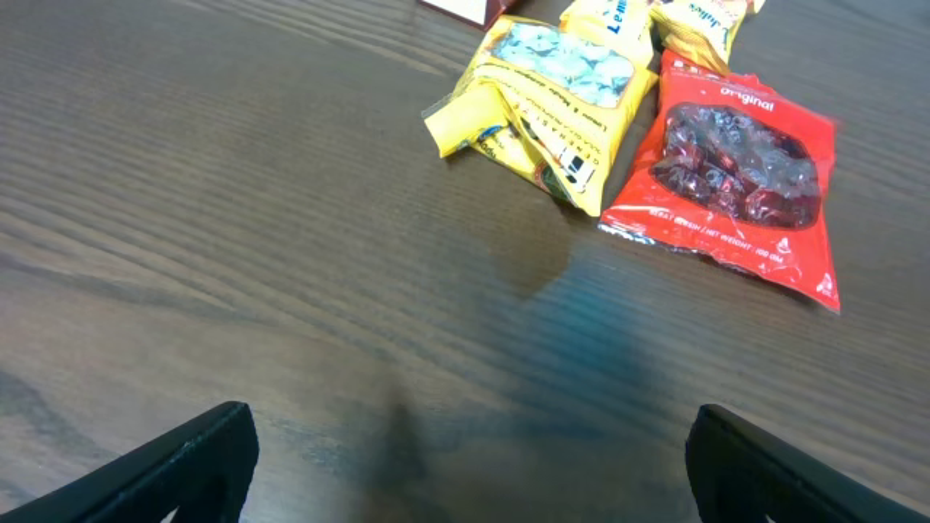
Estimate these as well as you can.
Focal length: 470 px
How far ahead of your fingertips is the red packet at x=721, y=196, counting only the way the gripper faces?
Answer: 5.8 inches
The yellow packet at x=570, y=86: how far in front of the fingers, along the direction the hand points?
Answer: 7.6 inches
So if I just push forward from here, do I pass within 2 inches of the red packet at x=721, y=196? Reply YES or NO.
Answer: NO
